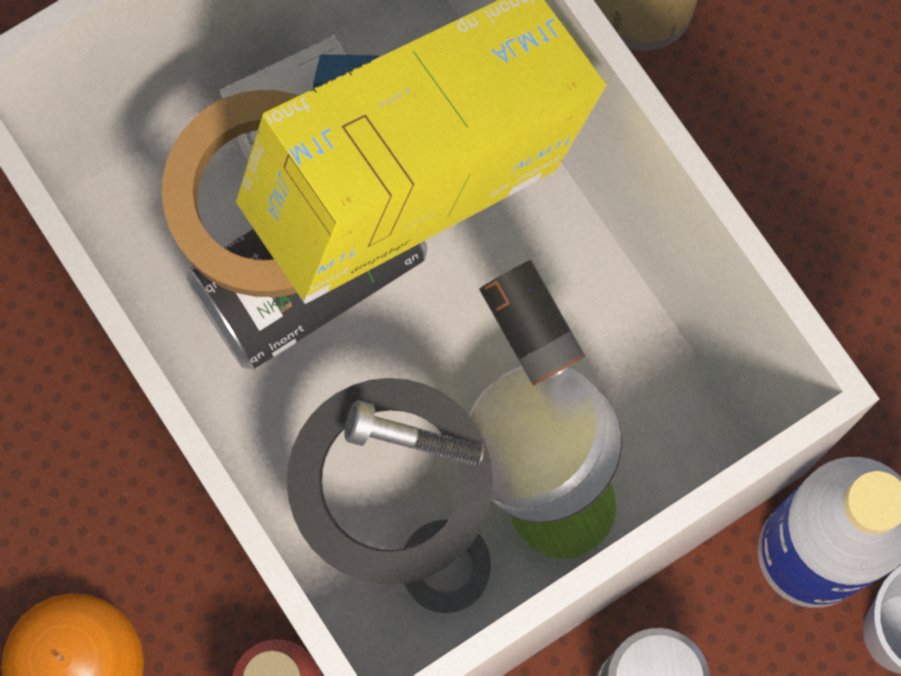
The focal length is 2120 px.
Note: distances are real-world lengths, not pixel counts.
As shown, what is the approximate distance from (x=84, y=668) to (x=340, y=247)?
0.293 meters

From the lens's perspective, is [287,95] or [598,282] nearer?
[287,95]

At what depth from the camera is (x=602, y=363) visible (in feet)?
4.154

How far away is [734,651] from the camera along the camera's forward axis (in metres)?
1.230

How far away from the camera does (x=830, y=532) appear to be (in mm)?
1092

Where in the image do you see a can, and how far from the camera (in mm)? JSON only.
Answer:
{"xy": [547, 443], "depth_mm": 1155}

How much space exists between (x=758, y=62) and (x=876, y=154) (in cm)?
9.2

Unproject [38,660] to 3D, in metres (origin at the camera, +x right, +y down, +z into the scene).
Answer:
(-0.225, 0.176, 1.156)

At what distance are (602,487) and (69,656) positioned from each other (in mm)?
305

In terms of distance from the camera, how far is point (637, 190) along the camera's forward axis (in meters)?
1.171

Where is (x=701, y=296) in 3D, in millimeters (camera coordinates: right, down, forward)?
(140, -23, 1179)

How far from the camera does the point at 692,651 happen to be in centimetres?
109.7

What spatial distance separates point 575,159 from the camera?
125.8 cm

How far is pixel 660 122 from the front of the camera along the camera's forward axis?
1073mm

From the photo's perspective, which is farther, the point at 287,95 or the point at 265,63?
the point at 265,63

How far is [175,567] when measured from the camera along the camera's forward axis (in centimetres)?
123.9

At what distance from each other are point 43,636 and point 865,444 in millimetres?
490

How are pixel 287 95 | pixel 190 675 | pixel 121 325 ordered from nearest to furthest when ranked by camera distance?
pixel 121 325
pixel 287 95
pixel 190 675
